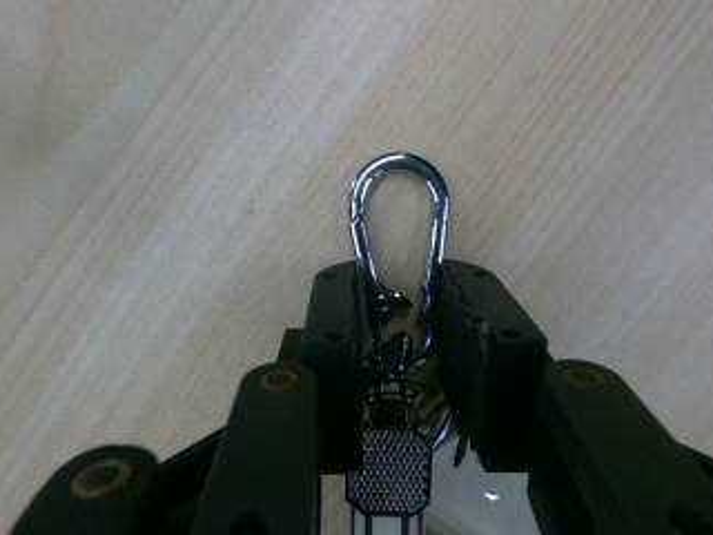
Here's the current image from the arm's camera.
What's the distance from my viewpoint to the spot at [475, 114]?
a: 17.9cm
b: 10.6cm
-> b: 10.6cm
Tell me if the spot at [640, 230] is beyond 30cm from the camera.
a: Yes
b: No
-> b: No
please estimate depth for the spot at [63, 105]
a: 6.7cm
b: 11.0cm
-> b: 11.0cm
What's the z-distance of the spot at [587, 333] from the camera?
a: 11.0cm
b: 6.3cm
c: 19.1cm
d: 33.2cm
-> a: 11.0cm
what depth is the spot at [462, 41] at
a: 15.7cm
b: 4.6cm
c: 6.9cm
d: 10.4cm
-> d: 10.4cm
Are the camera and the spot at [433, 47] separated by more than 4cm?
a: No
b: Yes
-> b: Yes
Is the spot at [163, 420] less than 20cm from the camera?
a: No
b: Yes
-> b: Yes
